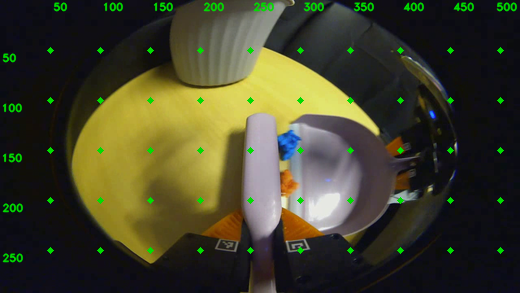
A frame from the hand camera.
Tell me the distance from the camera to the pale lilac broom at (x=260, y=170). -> 11.6 cm.
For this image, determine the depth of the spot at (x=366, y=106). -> 58.6 cm.
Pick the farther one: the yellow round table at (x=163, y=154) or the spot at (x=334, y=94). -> The spot at (x=334, y=94).
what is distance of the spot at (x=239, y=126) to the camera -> 17.5 cm.
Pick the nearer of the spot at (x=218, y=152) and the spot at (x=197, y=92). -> The spot at (x=218, y=152).
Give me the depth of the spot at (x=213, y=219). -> 12.5 cm.
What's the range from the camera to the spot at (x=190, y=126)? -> 15.9 cm.
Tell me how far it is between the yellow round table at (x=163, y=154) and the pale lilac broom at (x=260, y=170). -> 13.4 cm.
